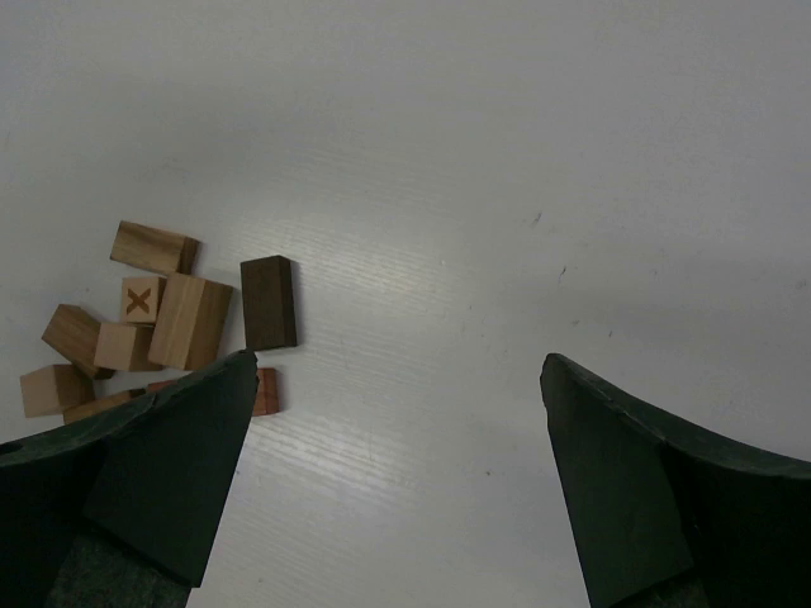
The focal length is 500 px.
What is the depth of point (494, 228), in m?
0.303
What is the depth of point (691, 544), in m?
0.067
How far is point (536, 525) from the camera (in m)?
0.277
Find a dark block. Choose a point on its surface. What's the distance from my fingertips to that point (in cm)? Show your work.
Where the fingertips would meet: at (397, 363), depth ≈ 14.9 cm
Dark block: at (268, 302), depth ≈ 31.8 cm
Forward = object depth - fingertip depth = 31.8 - 14.9 = 16.9 cm
Right of the fingertips ≈ -8.9 cm
Down from the fingertips ≈ -1.8 cm
Straight-line distance = √(forward² + right² + down²) = √(16.9² + (-8.9)² + (-1.8)²) = 19.2 cm
